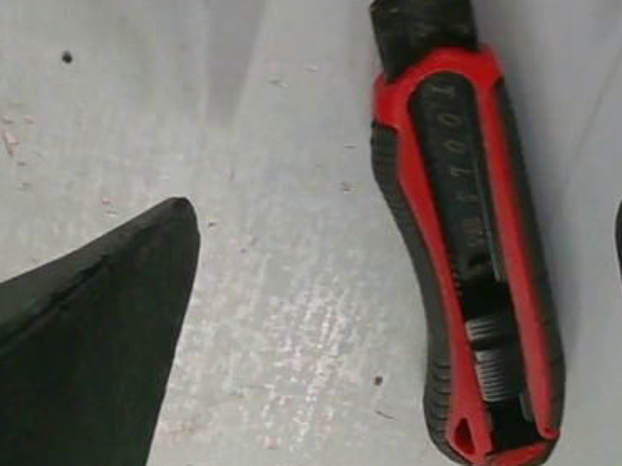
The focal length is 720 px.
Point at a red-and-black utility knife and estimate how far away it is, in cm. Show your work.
Location: (448, 161)
Edges: (384, 196), (523, 166)
Apparent size = sqrt((523 - 384)^2 + (196 - 166)^2) = 142 px
Real size: about 3.2 cm
Distance from the camera = focal length * real size / apparent size = 720 * 3.2 / 142 = 16.2 cm
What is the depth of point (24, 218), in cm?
16.7
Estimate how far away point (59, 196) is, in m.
0.165
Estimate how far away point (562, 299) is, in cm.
20.3
